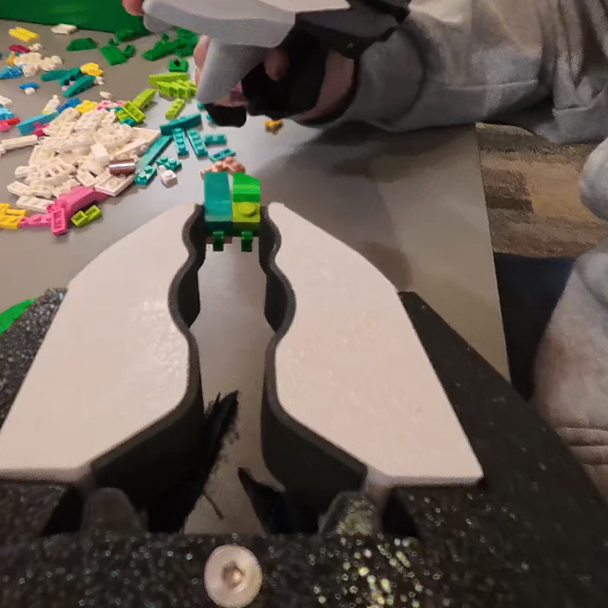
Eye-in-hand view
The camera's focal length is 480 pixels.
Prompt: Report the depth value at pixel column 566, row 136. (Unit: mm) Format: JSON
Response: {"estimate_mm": 367}

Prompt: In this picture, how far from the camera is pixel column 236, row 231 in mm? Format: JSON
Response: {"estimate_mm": 135}

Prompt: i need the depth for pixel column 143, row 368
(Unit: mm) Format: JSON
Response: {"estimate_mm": 77}

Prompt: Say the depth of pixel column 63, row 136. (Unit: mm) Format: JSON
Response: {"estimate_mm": 306}

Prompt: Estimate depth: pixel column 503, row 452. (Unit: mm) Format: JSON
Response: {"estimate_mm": 75}

